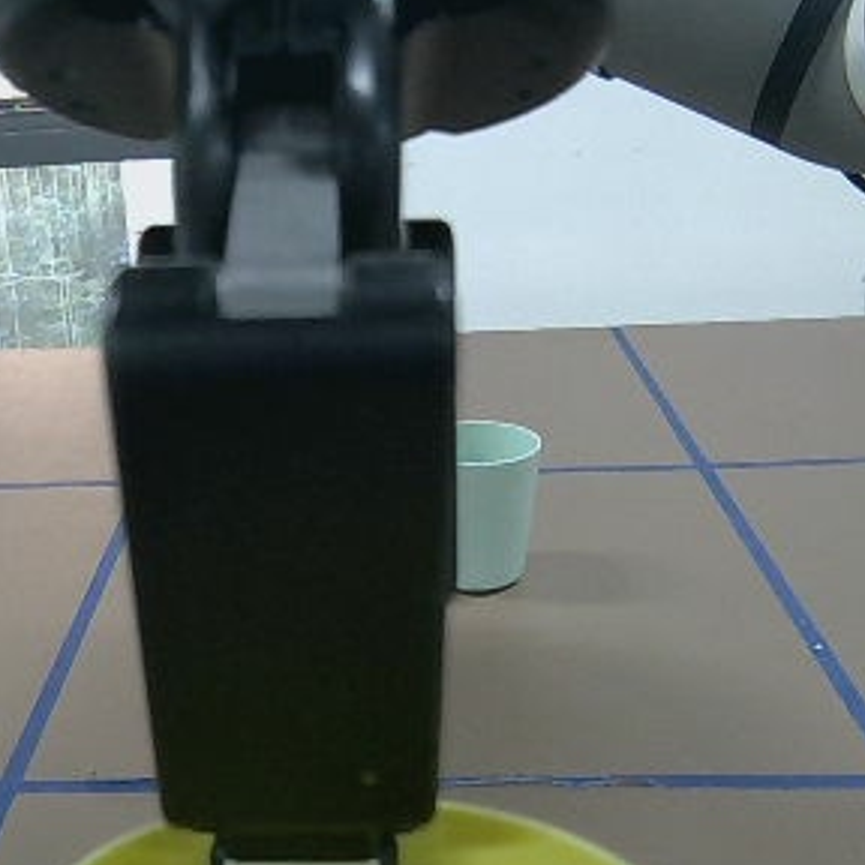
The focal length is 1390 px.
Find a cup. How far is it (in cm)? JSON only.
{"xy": [494, 452], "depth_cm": 83.0}
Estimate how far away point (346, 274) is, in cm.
10.7
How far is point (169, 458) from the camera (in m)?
0.11
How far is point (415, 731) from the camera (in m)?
0.12
